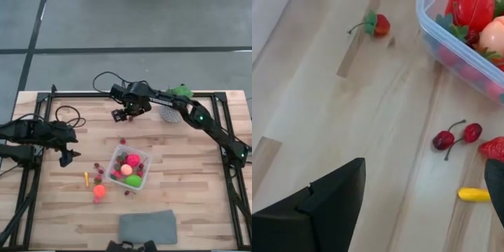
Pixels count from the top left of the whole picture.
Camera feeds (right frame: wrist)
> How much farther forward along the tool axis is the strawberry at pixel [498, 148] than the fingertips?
Around 0.127 metres
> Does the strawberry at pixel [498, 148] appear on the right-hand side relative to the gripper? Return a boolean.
True
